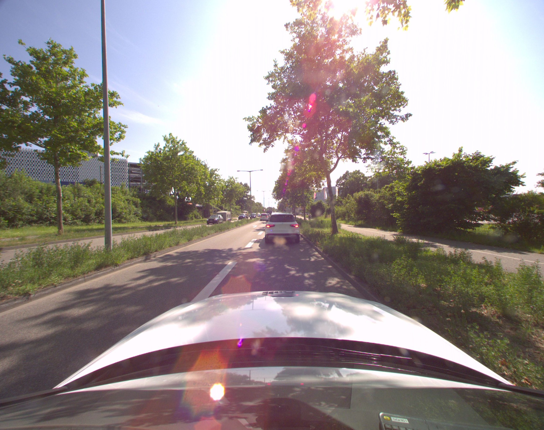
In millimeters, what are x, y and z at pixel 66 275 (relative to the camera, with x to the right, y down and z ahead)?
(-4600, 1340, 4472)

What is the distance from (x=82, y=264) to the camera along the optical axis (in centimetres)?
509

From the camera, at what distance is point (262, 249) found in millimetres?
8784

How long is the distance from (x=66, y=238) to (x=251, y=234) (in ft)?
36.9

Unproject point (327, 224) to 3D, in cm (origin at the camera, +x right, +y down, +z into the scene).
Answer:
(473, 99, 1878)

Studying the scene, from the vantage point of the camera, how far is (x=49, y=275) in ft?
13.8

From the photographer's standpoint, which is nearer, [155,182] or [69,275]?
[69,275]

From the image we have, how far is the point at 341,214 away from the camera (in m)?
34.0

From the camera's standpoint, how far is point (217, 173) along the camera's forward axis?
43232mm

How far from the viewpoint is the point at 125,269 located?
583 centimetres

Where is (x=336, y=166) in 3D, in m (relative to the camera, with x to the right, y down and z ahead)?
(4.14, -3.16, 13.83)

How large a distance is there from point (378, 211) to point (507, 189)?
9459 mm

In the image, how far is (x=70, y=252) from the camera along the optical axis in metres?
5.07

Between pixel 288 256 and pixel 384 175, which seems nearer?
pixel 288 256

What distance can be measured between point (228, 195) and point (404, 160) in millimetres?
52357

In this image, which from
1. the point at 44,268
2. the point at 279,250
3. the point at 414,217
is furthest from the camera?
the point at 414,217

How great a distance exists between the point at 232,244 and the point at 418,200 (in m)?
12.4

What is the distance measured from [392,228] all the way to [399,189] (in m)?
3.30

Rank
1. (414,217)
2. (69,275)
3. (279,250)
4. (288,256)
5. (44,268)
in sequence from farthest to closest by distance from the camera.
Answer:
(414,217) → (279,250) → (288,256) → (69,275) → (44,268)

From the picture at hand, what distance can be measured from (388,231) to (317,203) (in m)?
43.2

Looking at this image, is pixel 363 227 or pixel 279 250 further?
pixel 363 227

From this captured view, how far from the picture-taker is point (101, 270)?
5182 millimetres

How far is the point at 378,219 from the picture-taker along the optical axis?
2311 centimetres
